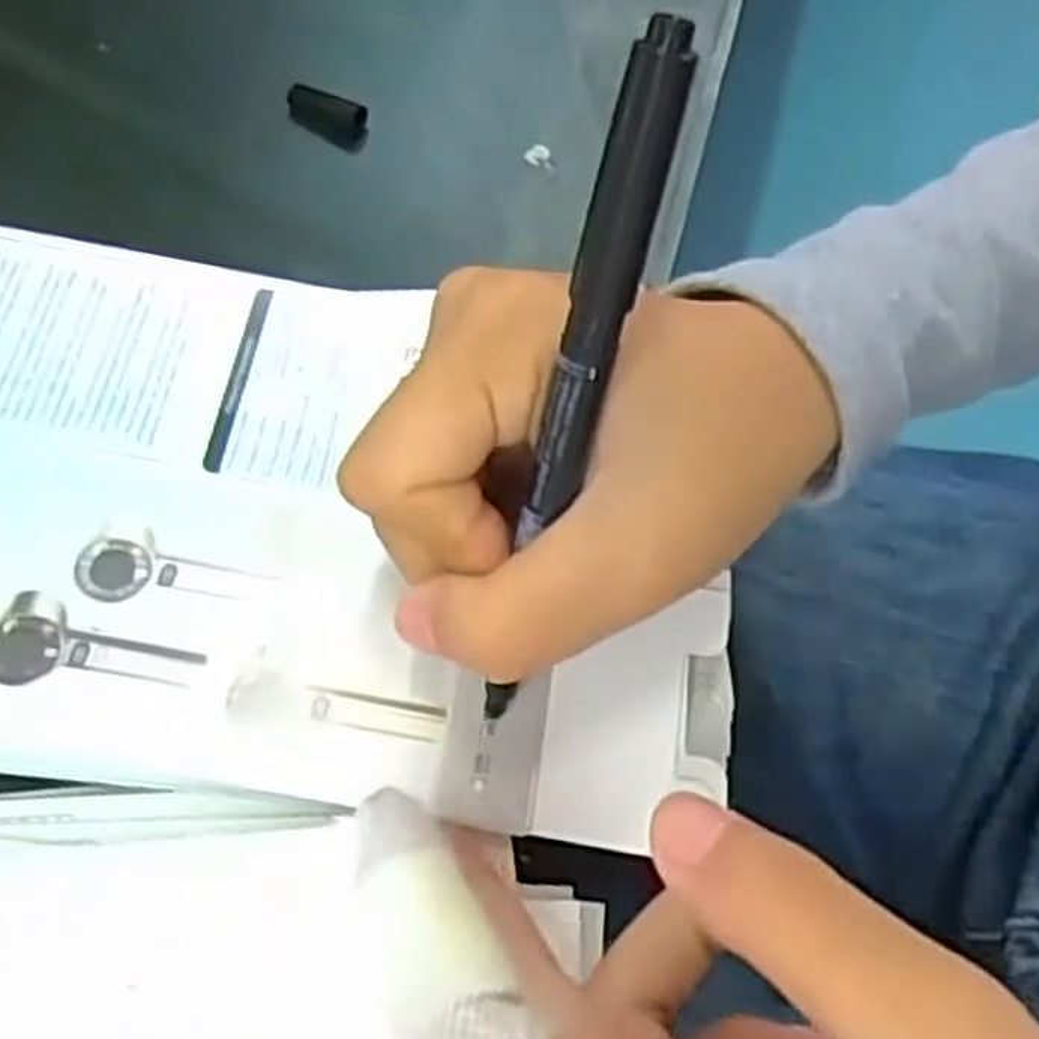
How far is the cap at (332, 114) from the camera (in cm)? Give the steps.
Edges: (286, 102), (368, 134)
True size ≈ 2.7 cm
Size in pixels = √((368 − 286)² + (134 − 102)²) = 88 px
Focal length ≈ 1150 px
Distance from the camera = focal length × true size / size in pixels = 1150 × 2.7 / 88 = 35.3 cm
